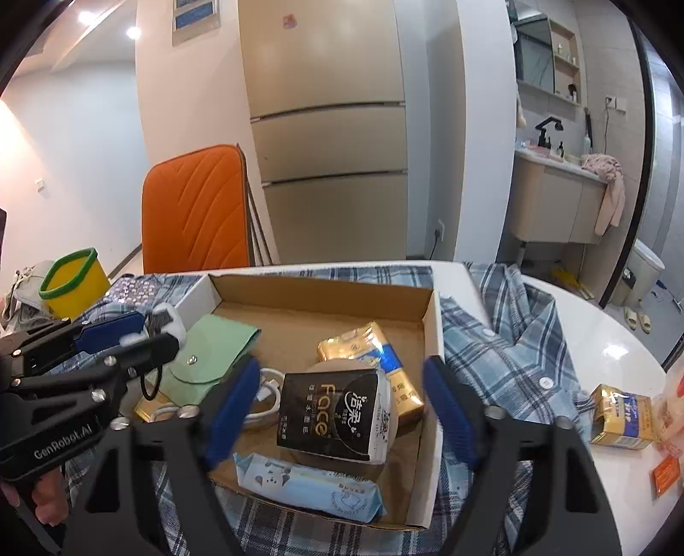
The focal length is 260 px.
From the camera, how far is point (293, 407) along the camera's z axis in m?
0.137

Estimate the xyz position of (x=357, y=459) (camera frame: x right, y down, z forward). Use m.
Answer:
(0.007, 0.082, 0.106)

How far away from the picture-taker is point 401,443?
15.2cm

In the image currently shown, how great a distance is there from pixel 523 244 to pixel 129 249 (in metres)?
3.638

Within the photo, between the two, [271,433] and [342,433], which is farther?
[271,433]

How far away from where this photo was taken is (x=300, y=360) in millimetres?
216

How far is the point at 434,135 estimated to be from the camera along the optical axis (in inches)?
43.52

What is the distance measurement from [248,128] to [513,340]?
4.741ft

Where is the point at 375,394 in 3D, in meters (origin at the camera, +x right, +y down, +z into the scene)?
(0.017, 0.051, 0.120)

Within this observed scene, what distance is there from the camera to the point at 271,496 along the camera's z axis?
0.323ft

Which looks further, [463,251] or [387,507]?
[463,251]

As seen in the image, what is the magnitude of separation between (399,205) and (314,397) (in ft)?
2.849

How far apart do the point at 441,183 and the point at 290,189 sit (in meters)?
0.740

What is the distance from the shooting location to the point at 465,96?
697 mm

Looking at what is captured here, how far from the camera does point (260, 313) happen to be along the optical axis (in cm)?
26.6

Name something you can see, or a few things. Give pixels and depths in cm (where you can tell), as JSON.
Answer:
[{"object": "black tissue pack", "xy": [333, 418], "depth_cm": 12.2}, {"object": "blue wet-wipe pack", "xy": [308, 486], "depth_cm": 10.0}, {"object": "table", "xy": [599, 333]}, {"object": "cardboard box", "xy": [432, 342]}, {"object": "green pouch", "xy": [214, 355], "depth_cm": 18.8}, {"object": "gold-and-blue packet", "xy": [367, 350], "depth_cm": 19.4}]

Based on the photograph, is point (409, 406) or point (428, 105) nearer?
point (409, 406)

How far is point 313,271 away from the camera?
0.336 meters
